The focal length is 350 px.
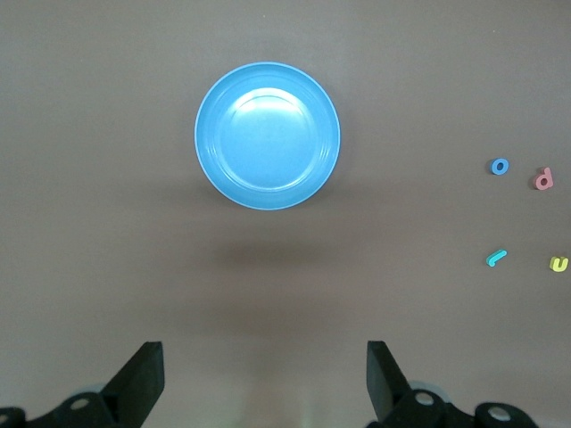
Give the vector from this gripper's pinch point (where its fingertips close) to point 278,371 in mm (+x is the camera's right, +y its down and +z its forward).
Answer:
(-6, 204, 433)

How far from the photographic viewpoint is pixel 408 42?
46.4cm

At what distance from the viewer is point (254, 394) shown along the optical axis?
2.001 feet

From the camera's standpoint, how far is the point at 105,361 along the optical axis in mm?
578

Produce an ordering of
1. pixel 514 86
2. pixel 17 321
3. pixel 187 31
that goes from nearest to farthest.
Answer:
pixel 187 31, pixel 514 86, pixel 17 321

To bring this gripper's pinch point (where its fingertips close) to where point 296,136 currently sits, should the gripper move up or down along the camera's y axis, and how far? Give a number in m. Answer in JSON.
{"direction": "up", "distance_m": 0.177}

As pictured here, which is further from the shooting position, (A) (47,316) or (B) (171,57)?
(A) (47,316)

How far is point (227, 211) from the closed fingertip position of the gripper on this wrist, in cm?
36.9

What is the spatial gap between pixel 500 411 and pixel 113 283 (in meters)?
0.559

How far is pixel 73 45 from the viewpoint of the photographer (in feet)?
1.469

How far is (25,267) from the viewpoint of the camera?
52.8cm

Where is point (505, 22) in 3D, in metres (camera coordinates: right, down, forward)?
(0.293, -0.264, 0.463)

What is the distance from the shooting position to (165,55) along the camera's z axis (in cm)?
45.6

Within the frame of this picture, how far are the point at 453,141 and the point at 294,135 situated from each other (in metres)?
0.233

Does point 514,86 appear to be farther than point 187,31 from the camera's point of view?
Yes

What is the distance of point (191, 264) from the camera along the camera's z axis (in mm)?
537

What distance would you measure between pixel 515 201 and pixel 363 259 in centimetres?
25.1

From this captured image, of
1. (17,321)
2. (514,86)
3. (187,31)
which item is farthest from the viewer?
(17,321)

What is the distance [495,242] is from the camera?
1.804 ft

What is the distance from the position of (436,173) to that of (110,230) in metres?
0.497

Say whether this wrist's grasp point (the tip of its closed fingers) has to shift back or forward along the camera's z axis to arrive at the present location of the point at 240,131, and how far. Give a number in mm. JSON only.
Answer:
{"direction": "forward", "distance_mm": 319}

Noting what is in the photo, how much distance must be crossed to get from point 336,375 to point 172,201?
0.407 metres

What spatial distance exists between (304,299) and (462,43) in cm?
43.6

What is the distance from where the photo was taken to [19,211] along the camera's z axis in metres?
0.504

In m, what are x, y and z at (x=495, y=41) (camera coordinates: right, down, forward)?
(0.284, -0.242, 0.469)

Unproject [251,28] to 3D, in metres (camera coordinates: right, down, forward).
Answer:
(-0.049, -0.249, 0.452)
